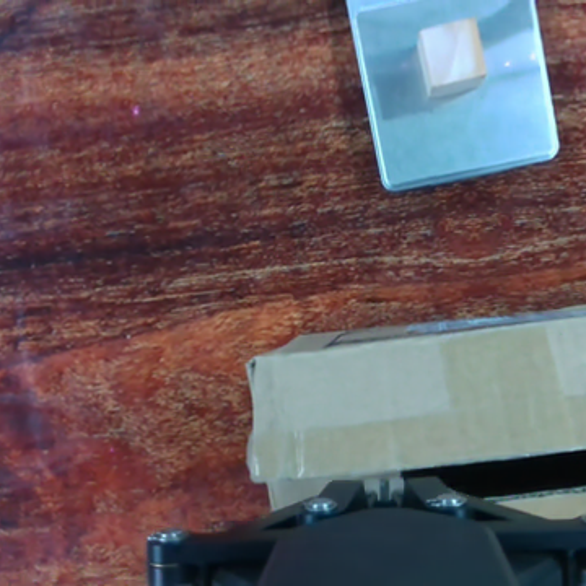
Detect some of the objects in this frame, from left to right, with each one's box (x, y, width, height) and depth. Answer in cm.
1. clear plastic tray: [348, 0, 210, 190]; 42.8 cm
2. wooden cube: [418, 18, 69, 80]; 39.2 cm

